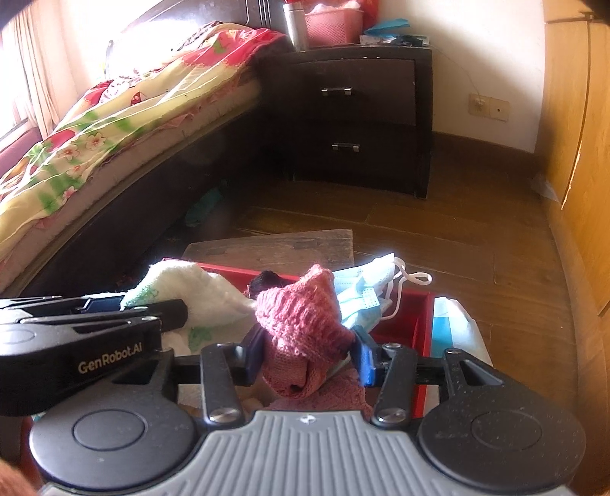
Looking through the camera, the spot at [497, 149] is about 90 cm away.
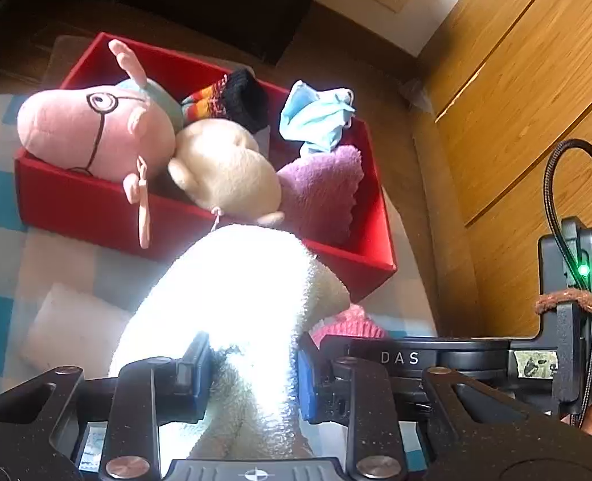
Looking through the camera, the spot at [365, 23] is about 131 cm away.
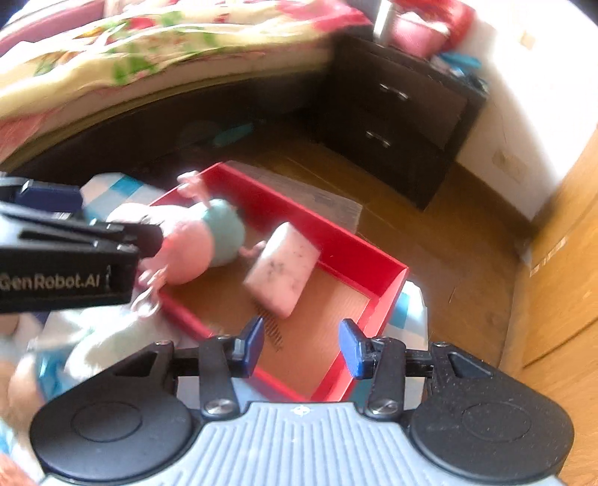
Looking through the camera, the spot at [259, 64] is about 62 cm away.
